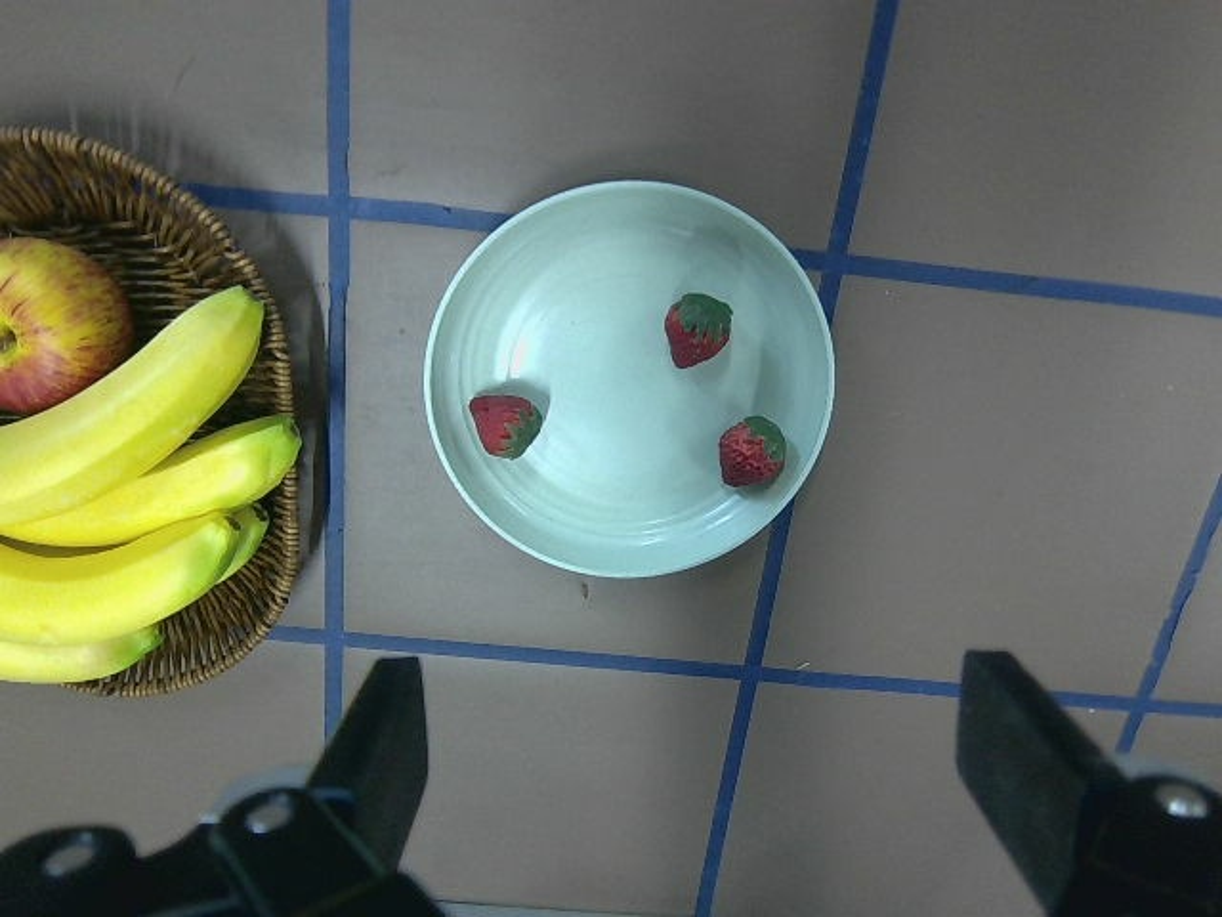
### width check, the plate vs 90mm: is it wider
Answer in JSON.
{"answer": true}

